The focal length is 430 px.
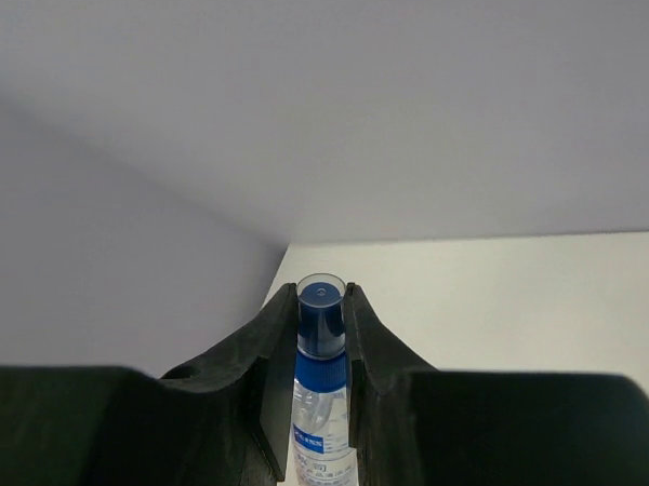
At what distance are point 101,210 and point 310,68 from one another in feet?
2.043

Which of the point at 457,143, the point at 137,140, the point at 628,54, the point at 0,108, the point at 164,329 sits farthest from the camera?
the point at 164,329

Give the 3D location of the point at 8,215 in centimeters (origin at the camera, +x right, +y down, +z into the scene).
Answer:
(-51.1, -4.5, 69.5)

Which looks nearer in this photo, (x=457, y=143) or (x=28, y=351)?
(x=457, y=143)

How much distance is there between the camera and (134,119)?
1.597 ft

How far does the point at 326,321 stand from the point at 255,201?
523mm

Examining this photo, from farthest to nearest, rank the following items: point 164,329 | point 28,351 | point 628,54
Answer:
point 164,329 > point 28,351 > point 628,54

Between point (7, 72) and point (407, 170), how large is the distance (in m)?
0.494

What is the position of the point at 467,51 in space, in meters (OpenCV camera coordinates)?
(0.075, -0.101, 0.218)

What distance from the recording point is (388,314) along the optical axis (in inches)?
20.82

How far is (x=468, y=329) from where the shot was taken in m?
0.421

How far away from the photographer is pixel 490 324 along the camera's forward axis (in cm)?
40.3

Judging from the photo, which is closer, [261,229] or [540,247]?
[540,247]

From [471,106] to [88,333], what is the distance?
73.5 cm

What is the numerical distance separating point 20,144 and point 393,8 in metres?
0.723

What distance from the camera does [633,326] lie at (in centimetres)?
30.2

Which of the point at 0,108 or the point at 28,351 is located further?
the point at 28,351

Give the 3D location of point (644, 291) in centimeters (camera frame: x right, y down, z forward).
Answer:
(23.9, 3.6, 30.6)

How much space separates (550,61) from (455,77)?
0.050m

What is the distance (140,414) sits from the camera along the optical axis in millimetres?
34

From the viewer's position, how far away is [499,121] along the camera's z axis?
0.852ft

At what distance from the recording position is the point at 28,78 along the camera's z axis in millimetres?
501

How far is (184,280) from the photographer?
0.828 m
